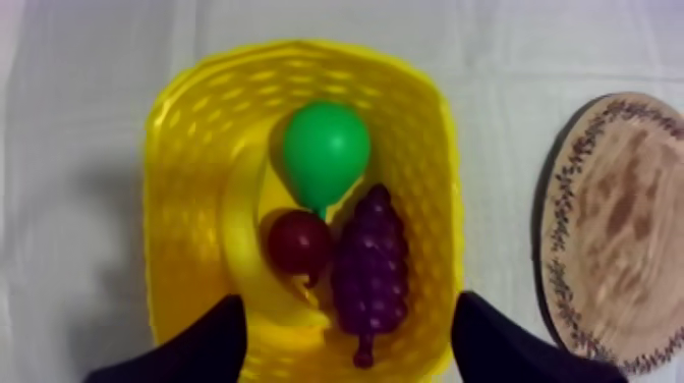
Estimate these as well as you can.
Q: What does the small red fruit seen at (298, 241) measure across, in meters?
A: 0.048m
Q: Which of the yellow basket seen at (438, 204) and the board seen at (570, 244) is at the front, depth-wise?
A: the yellow basket
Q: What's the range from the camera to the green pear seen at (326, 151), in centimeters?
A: 27.3cm
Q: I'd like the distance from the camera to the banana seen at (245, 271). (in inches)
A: 11.8in
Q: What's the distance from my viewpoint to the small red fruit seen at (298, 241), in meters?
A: 0.284m
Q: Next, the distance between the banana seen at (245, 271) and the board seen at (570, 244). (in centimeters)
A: 29.1cm
